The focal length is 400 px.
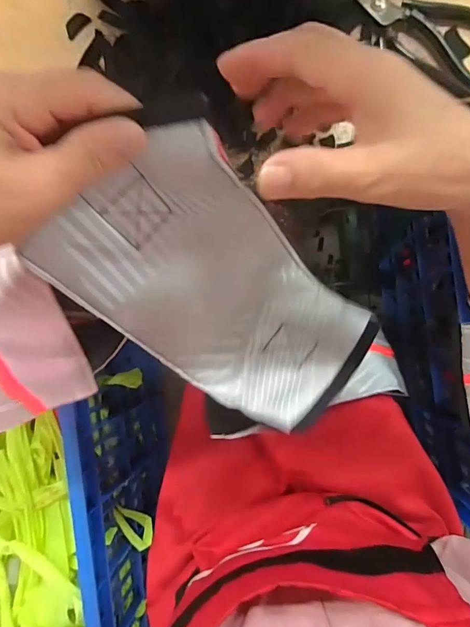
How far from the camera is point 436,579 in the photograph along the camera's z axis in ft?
0.865

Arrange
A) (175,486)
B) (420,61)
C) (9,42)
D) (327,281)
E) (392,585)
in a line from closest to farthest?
(392,585) < (420,61) < (9,42) < (175,486) < (327,281)

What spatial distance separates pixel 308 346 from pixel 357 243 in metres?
0.730

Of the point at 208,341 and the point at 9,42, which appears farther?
the point at 9,42

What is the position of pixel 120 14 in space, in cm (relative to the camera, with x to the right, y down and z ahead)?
(-9.6, -25.3, 36.7)

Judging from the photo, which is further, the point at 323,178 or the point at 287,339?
the point at 287,339

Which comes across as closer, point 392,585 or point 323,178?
point 323,178

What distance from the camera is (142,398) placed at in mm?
963

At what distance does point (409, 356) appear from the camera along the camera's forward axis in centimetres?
79.6

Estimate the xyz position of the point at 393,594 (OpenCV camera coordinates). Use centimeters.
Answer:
(10.7, 18.9, 25.5)

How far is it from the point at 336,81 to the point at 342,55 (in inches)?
0.40

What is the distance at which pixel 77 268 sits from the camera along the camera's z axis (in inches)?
9.74

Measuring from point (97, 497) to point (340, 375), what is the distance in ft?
1.709

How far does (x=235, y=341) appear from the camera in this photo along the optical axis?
1.073 ft

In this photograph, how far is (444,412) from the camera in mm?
641

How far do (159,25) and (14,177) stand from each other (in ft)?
0.810

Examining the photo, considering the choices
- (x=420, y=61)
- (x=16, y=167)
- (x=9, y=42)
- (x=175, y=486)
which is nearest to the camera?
(x=16, y=167)

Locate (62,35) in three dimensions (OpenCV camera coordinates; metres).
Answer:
(-0.146, -0.237, 0.373)

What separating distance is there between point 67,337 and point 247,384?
159 millimetres

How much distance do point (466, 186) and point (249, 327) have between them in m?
0.187

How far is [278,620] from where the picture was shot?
0.264m

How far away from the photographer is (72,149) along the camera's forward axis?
0.199 m

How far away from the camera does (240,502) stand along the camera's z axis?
1.666 feet
